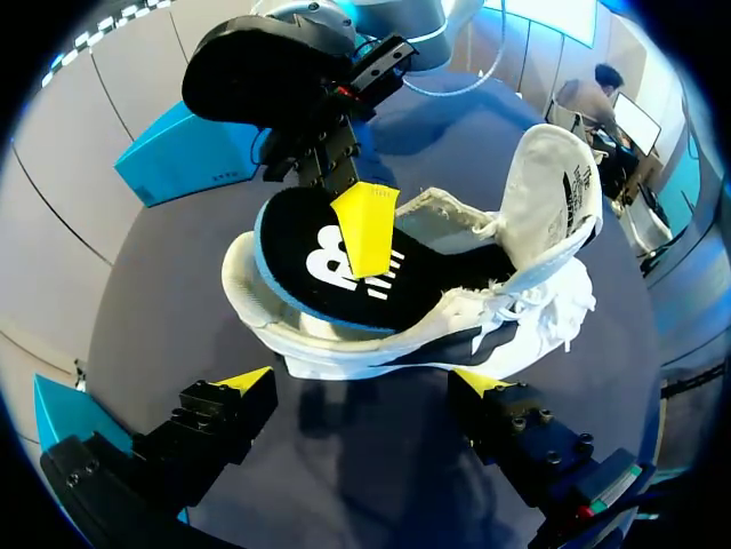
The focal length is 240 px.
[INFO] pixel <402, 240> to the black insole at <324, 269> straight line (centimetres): 5.1
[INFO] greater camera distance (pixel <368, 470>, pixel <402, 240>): pixel <368, 470>
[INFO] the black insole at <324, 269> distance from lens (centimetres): 9.6
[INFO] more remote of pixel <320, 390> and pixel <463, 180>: pixel <463, 180>
